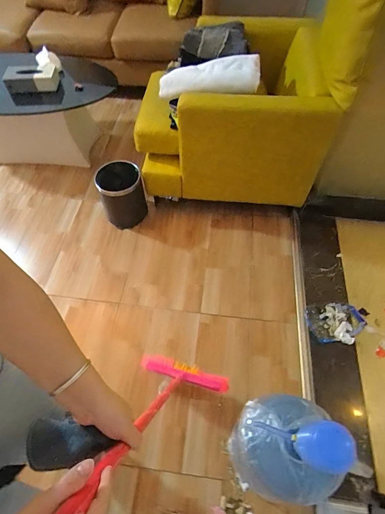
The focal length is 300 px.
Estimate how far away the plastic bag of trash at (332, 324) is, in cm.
127.7
